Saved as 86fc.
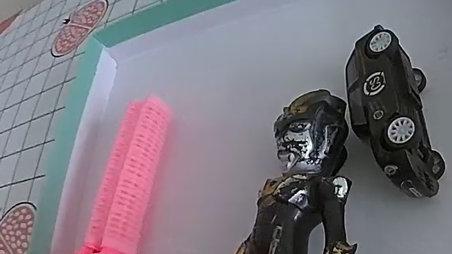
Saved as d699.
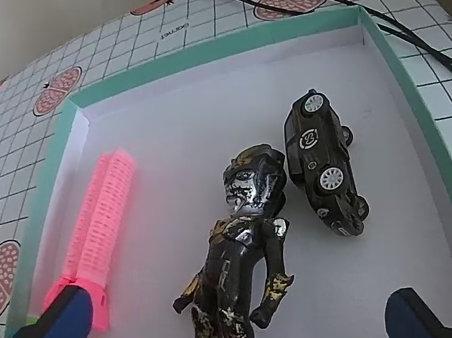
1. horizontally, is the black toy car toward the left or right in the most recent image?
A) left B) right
B) right
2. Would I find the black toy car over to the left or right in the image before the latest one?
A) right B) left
A) right
